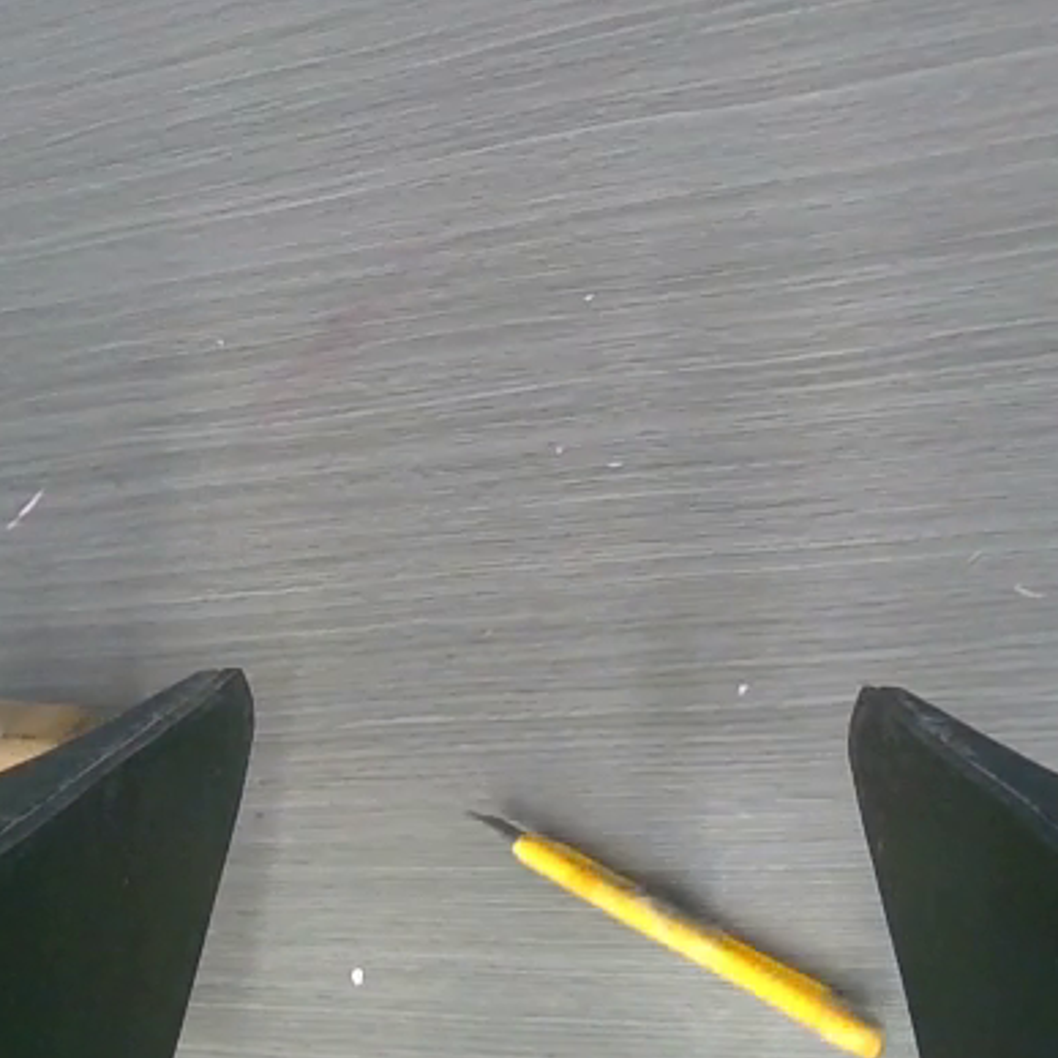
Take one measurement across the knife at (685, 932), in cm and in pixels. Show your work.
Physical span ~ 15.0 cm
Edges: (482, 816), (882, 1044)
Apparent span = sqrt((882 - 482)**2 + (1044 - 816)**2) = 460 px
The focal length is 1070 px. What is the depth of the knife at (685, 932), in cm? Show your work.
Depth = focal length * physical span / apparent span = 1070 * 15.0 / 460 = 34.9 cm
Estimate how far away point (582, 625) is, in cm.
37.8
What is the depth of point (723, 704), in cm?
36.1
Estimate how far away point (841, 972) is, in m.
0.340
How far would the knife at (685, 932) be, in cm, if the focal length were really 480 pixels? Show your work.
Depth = focal length * physical span / apparent span = 480 * 15.0 / 460 = 15.7 cm
